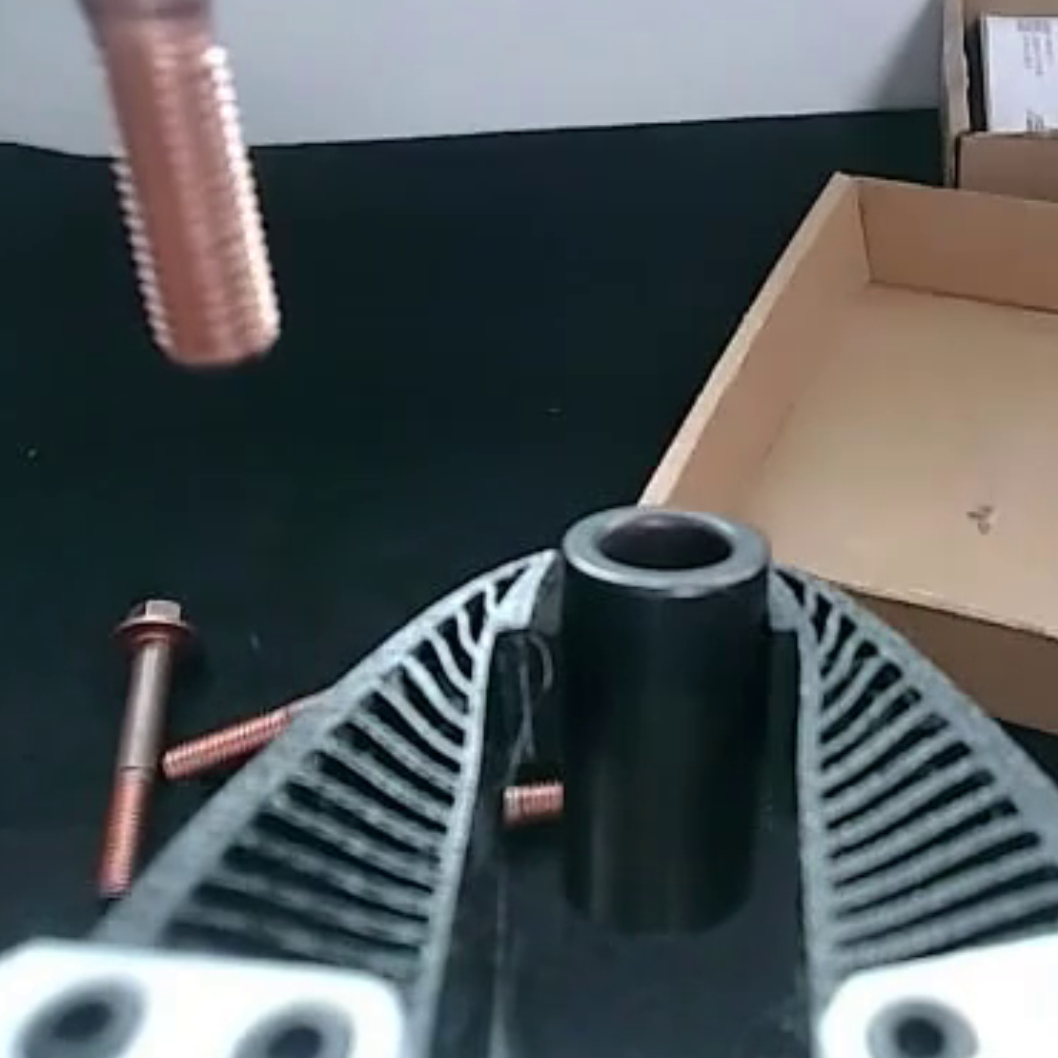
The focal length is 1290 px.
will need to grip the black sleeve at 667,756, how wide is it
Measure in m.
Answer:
approx. 0.019 meters
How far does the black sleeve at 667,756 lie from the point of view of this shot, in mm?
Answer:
approx. 120 millimeters
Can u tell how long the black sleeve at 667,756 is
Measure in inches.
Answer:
approx. 1.6 inches
